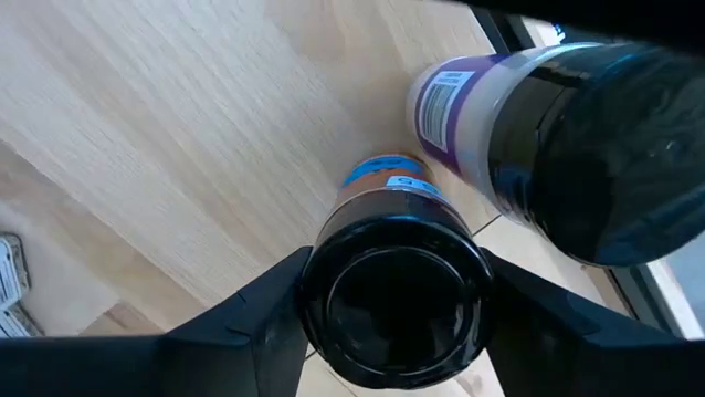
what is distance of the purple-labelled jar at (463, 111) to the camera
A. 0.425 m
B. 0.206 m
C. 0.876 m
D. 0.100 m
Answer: D.
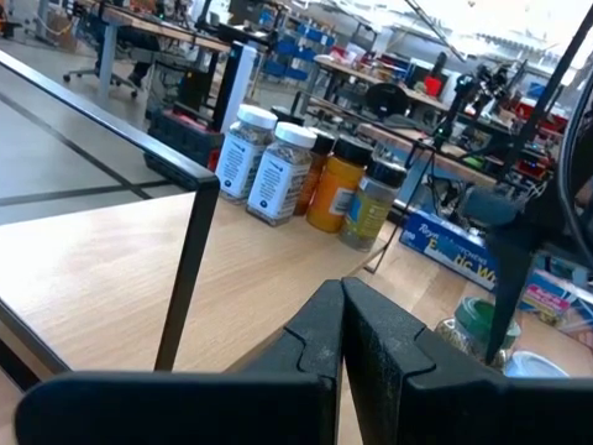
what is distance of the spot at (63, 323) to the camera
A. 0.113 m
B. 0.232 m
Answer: B.
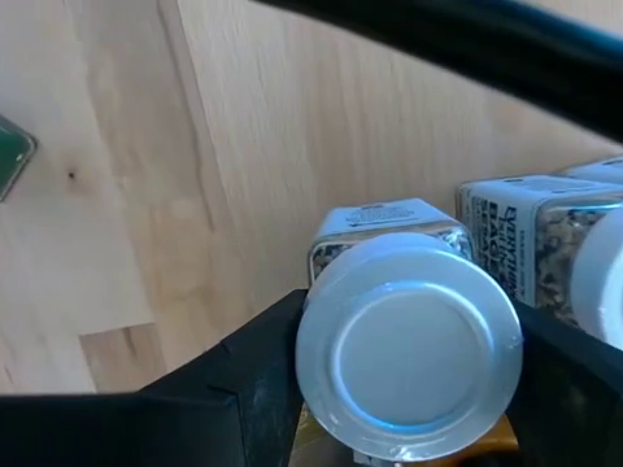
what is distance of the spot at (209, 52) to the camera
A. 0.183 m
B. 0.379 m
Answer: A.
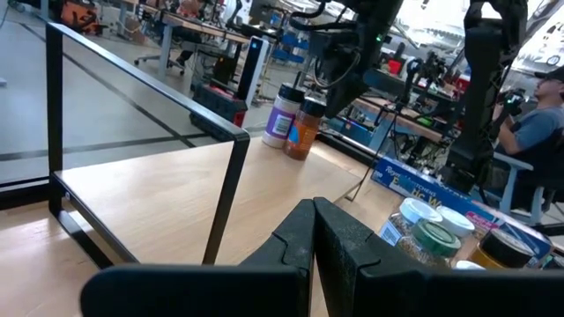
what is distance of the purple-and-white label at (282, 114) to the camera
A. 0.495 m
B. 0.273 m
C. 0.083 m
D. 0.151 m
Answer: A.
